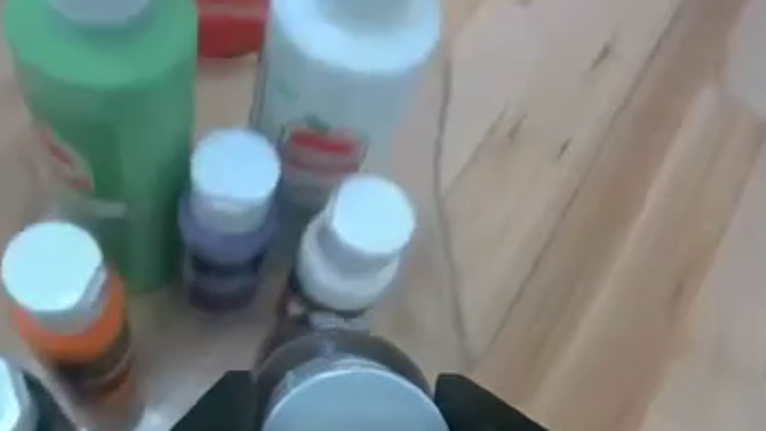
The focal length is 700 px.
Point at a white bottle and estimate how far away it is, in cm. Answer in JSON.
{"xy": [355, 3], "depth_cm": 18.0}
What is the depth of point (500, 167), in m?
0.357
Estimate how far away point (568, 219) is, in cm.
35.1
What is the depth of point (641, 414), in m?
0.317
